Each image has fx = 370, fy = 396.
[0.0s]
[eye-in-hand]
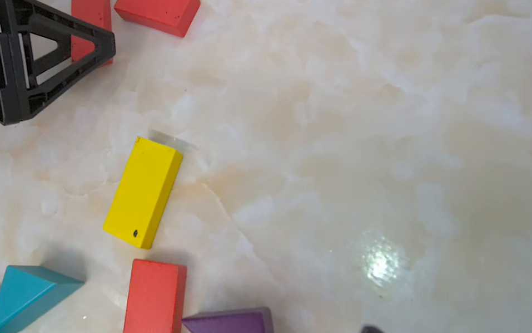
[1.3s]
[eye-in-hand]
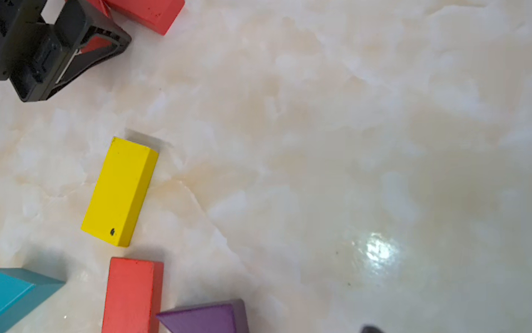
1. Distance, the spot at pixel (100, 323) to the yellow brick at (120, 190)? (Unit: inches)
3.0 inches
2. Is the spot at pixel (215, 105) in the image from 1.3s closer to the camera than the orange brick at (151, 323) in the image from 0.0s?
no
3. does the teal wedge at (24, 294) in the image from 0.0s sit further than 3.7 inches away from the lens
yes
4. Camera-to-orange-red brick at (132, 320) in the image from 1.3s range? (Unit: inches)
7.9 inches
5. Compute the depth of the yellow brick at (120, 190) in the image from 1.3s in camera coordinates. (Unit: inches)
8.7 inches
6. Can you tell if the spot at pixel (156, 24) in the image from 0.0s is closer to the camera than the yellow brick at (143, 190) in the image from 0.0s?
no
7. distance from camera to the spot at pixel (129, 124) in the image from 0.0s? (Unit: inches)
9.9 inches
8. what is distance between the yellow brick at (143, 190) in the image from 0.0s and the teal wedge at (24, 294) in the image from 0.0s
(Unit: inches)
3.7 inches
